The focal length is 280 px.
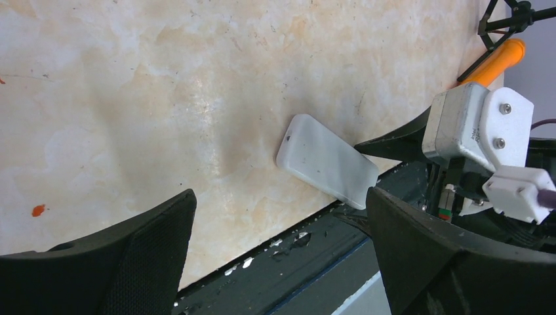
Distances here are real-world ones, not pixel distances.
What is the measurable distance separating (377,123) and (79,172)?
11.64 inches

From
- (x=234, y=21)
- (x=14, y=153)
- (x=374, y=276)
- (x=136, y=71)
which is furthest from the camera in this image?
(x=374, y=276)

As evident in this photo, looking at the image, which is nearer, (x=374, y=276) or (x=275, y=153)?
(x=275, y=153)

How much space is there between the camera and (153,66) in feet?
0.606

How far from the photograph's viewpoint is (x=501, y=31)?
0.477 metres

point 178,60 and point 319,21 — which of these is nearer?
point 178,60

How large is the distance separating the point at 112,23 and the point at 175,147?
84 millimetres

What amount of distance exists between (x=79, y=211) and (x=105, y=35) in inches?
4.19

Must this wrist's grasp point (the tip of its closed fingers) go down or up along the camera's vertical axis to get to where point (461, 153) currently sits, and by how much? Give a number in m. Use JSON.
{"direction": "up", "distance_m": 0.021}

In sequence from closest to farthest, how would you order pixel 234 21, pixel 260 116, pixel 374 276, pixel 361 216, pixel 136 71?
pixel 136 71
pixel 234 21
pixel 260 116
pixel 361 216
pixel 374 276

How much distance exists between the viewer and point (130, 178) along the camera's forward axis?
184 millimetres

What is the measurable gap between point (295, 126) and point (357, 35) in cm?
13.3

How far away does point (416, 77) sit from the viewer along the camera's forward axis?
38.2 centimetres

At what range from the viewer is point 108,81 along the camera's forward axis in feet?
0.559

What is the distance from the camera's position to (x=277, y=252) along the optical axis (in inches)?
10.37

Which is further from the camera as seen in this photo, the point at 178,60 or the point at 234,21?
the point at 234,21

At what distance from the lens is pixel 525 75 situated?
617 millimetres

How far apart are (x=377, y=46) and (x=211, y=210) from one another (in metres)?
0.257

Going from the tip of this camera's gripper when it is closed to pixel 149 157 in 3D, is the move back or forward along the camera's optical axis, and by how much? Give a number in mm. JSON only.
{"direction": "forward", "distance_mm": 40}

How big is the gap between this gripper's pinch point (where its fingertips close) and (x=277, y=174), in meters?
0.107

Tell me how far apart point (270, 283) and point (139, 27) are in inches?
9.08

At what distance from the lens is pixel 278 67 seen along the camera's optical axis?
245 mm

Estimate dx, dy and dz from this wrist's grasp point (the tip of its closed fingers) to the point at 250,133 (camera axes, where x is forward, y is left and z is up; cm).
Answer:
(8.5, 2.6, 3.9)

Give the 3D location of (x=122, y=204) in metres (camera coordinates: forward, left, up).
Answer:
(0.182, 0.104, -0.030)

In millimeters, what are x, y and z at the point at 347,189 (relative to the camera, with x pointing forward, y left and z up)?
(290, -66, -32)

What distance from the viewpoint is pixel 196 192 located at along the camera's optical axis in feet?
0.695

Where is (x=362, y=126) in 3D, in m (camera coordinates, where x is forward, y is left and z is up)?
(0.322, -0.091, 0.036)
